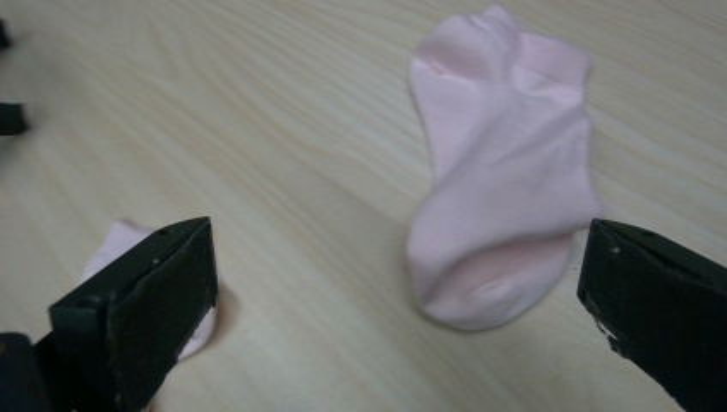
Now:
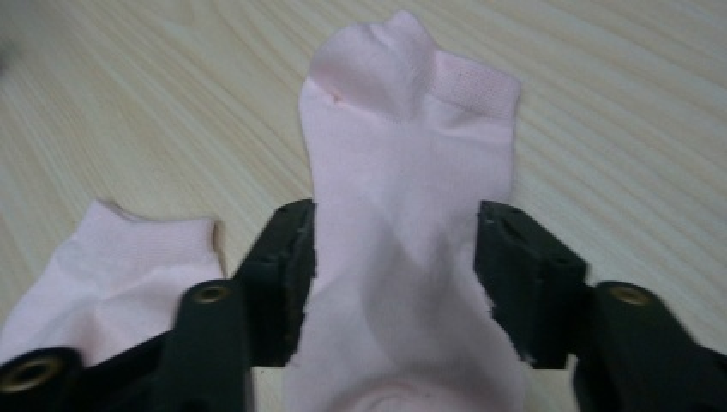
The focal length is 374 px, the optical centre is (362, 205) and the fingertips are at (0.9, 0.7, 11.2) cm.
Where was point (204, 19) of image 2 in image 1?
[186, 74]
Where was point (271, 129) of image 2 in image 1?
[243, 154]
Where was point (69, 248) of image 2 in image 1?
[100, 257]
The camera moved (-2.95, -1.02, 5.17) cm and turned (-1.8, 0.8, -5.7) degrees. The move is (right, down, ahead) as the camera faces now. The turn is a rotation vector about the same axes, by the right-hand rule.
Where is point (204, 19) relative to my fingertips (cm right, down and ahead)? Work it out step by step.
Match in image 1: (186, 74)
Lens distortion: small
Corrected for the turn = (186, 74) rotated by (1.8, -0.8, 5.7) degrees = (192, 42)
Shift in y = 42 - 19 = 23 px
Pixels from centre = 42 - 205 = -163 px
Depth = (focal length · move down - pixels from centre · move ahead) / shift = (374 · (-1.02) - (-163) · 5.17) / 23 = (-381.48 - (-842.71)) / 23 = 461.23 / 23 = 20.1 cm
Right of the camera ≈ -8.6 cm
Down from the camera ≈ -10.1 cm
From the fingertips = (right, down, depth) - fingertips = (-8.6, -10.1, 20.1) - (0.9, 0.7, 11.2) = (-9.5, -10.8, 8.9) cm
If I closed now, would that point be between the fingertips? no
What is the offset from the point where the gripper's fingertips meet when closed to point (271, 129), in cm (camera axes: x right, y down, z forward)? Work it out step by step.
Match in image 1: (243, 154)
Lens distortion: small
Corrected for the turn = (243, 154) rotated by (1.8, -0.8, 5.7) degrees = (243, 130)
Shift in x = 243 - 271 = -28 px
Pixels from centre = 243 - 362 = -119 px
Depth = (focal length · move right - pixels from centre · move ahead) / shift = (374 · (-2.95) - (-119) · 5.17) / (-28) = (-1103.3 - (-615.23)) / (-28) = -488.07 / (-28) = 17.4 cm
Right of the camera = (x - centre x) · depth / focal length = (271 - 362) · 17.4 / 374 = -4.2 cm
Down from the camera = (y - centre y) · depth / focal length = (129 - 205) · 17.4 / 374 = -3.5 cm
From the fingertips = (right, down, depth) - fingertips = (-4.2, -3.5, 17.4) - (0.9, 0.7, 11.2) = (-5.1, -4.2, 6.2) cm
If I closed now, would that point be between the fingertips? no
